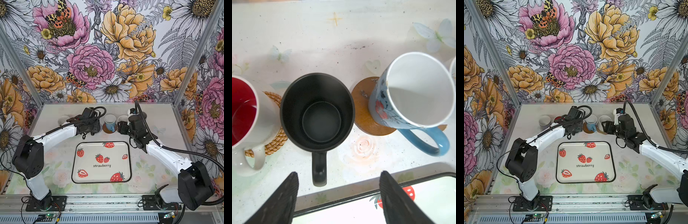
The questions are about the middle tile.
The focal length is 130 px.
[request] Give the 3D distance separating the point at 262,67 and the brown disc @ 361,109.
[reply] Around 20.8 centimetres.
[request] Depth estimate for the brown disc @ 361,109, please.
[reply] Around 23.7 centimetres.
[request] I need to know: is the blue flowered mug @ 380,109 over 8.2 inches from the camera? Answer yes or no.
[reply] No.
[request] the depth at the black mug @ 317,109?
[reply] Around 23.0 centimetres.
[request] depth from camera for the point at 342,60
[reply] Around 26.5 centimetres.
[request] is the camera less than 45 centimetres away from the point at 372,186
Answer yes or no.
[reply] Yes.
